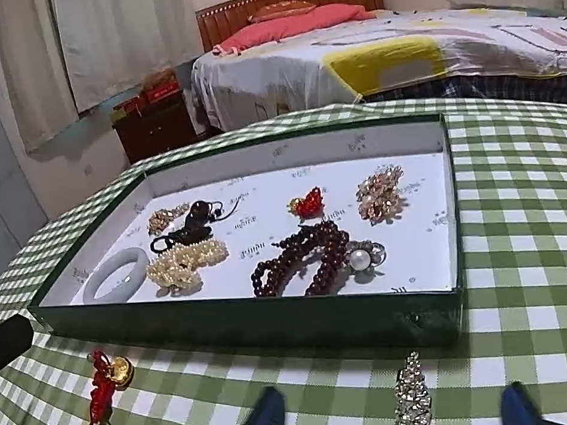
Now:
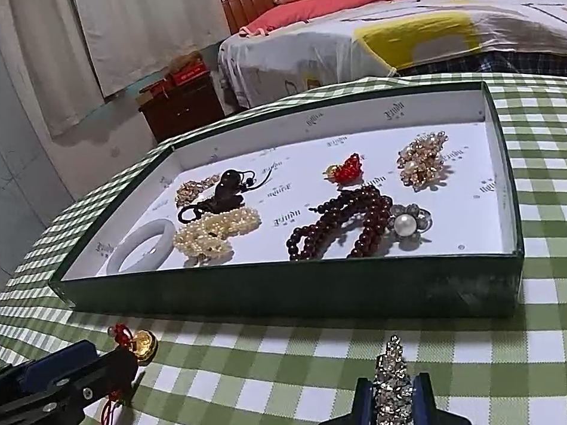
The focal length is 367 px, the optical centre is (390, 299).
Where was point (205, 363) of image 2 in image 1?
[179, 389]
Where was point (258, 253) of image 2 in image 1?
[225, 286]
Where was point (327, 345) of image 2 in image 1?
[289, 373]
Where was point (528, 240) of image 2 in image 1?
[475, 271]
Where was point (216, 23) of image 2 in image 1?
[191, 41]
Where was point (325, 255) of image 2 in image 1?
[286, 289]
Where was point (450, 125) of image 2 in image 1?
[409, 156]
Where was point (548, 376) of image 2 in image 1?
[488, 399]
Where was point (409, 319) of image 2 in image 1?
[364, 348]
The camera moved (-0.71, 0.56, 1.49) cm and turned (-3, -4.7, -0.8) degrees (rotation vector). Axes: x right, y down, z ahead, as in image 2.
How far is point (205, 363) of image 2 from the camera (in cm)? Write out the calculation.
Match in image 1: (179, 389)
Lens distortion: too large to triangulate
Depth ~ 15.9 cm
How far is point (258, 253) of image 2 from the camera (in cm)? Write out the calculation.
Match in image 1: (225, 286)
Lens distortion: too large to triangulate
Depth ~ 20.5 cm
